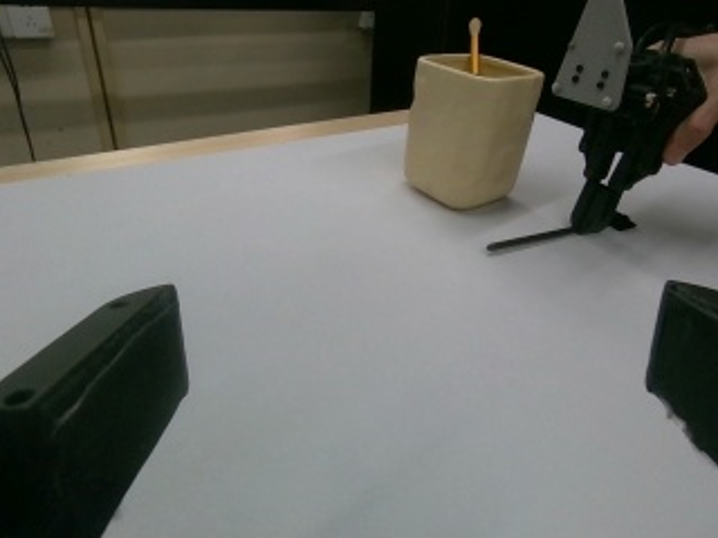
[request] Which is nearest the camera out of the beige cup at (470, 128) and the spot at pixel (577, 182)?
(A) the spot at pixel (577, 182) (B) the beige cup at (470, 128)
[reply] B
[request] I need to know: is the spot at pixel (63, 218) nearer the camera than the spot at pixel (41, 153) is?
(A) No (B) Yes
[reply] B
[request] Measure the straight-line distance from the wooden stick at (474, 43) to the beige cup at (470, 128).
(A) 6.3 inches (B) 4.0 inches
[reply] B
[request] What is the true 3D distance from the thin black rod at (528, 238) to the spot at pixel (106, 117)?
(A) 213.9 inches (B) 107.8 inches (C) 27.3 inches (D) 54.3 inches
[reply] D
[request] Using depth, how far is the spot at pixel (63, 218) from the spot at pixel (584, 362)?
(A) 14.1 inches (B) 6.4 inches (C) 9.5 inches
[reply] A
[request] Report the depth value at the thin black rod at (528, 238).
(A) 5.8 inches (B) 14.8 inches (C) 9.3 inches (D) 3.7 inches
[reply] B
[request] Need depth of the spot at pixel (225, 182) from the camera.
(A) 150.2 inches (B) 16.7 inches (C) 72.1 inches (D) 34.7 inches
[reply] B
[request] What's the extra depth of the wooden stick at (474, 43) beyond the spot at pixel (584, 362)?
(A) 5.9 inches (B) 1.5 inches (C) 3.0 inches
[reply] A
